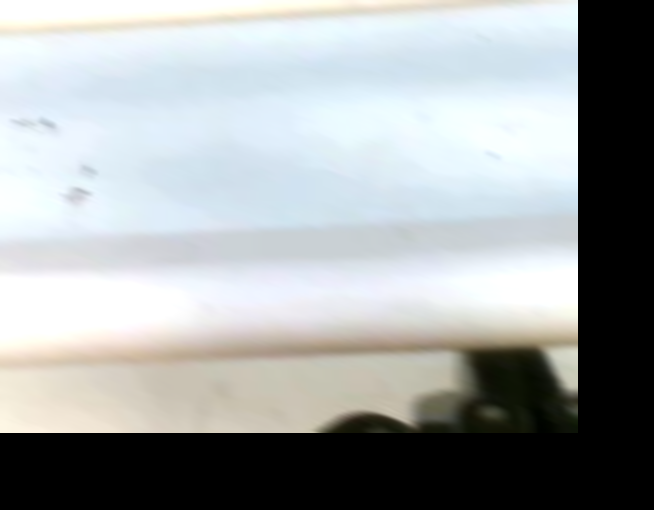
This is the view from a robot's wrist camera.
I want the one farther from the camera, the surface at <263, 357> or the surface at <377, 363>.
surface at <377, 363>
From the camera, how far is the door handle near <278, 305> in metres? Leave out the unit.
0.146
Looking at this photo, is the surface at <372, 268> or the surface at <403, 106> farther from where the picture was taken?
surface at <403, 106>
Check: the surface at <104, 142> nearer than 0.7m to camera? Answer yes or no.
Yes
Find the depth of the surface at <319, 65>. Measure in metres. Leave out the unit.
0.329
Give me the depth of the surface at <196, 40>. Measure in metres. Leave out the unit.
0.342
